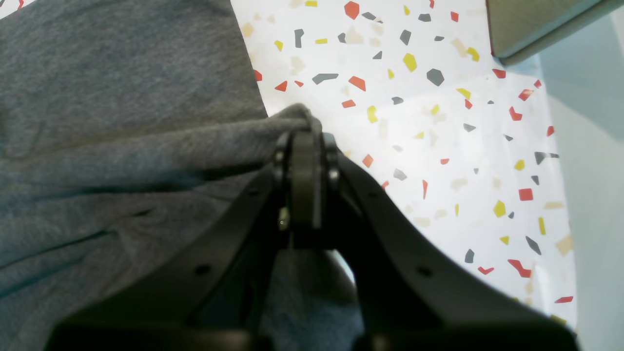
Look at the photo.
The surface at 508,256 has a depth from the camera of 7.9 in.
The distance separating the surface at 606,95 and the surface at 427,33 is roughly 7.0 in.
From the look of it, the surface at 621,266 is 8.6 in from the camera.
When the surface at 100,137 and the surface at 427,33 are compared by camera distance, the farther is the surface at 427,33.
The surface at 606,95 appears at a camera distance of 9.2 in.
The distance between the lens and the surface at 52,107 is 5.6 in.
Taking depth into account, the surface at 508,256 and the surface at 621,266 are 4.4 in apart.
